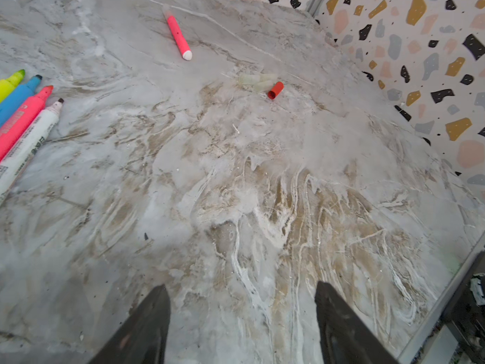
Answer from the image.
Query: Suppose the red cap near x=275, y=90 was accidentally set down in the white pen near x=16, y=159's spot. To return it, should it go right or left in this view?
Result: right
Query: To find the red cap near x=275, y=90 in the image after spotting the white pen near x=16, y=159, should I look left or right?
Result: right
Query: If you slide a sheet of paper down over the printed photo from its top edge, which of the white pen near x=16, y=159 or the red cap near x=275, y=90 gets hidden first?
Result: the red cap
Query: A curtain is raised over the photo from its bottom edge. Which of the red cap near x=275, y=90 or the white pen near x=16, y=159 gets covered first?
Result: the white pen
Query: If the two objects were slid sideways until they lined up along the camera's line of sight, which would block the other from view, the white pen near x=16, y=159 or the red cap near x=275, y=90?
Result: the white pen
